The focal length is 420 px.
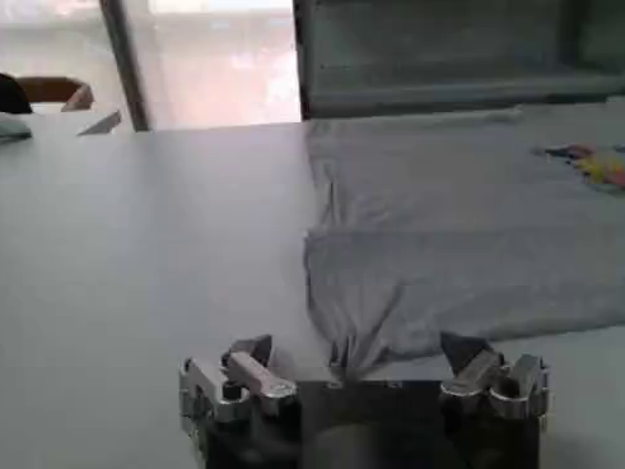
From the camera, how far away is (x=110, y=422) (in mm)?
217

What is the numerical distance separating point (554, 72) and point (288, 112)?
95.9cm

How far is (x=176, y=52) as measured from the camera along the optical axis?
1636 mm

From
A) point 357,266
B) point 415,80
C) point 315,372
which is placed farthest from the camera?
point 415,80

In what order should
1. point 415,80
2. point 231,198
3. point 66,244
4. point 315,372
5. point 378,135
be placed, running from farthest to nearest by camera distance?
point 415,80
point 378,135
point 231,198
point 66,244
point 315,372

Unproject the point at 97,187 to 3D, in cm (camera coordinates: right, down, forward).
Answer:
(-24.1, -5.2, 47.9)

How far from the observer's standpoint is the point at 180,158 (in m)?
0.544

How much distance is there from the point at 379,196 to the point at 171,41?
4.984 feet

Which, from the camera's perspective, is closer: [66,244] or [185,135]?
[66,244]

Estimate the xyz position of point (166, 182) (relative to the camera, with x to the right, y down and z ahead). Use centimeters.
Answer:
(-16.3, -5.8, 47.6)

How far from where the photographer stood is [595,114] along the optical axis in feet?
1.976

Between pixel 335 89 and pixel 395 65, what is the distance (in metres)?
0.360

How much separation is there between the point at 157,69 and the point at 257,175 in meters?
1.433

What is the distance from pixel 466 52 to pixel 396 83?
0.437 meters

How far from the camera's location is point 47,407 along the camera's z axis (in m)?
0.228

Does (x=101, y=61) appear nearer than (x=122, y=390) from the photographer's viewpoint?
No

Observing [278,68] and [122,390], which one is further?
[278,68]

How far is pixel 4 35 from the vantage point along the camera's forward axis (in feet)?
5.308

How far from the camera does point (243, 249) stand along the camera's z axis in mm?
348

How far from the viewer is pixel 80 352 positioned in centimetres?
26.1

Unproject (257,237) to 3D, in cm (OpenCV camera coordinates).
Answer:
(-4.6, 0.3, 36.2)

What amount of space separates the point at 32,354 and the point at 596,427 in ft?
1.036

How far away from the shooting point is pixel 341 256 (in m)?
0.324
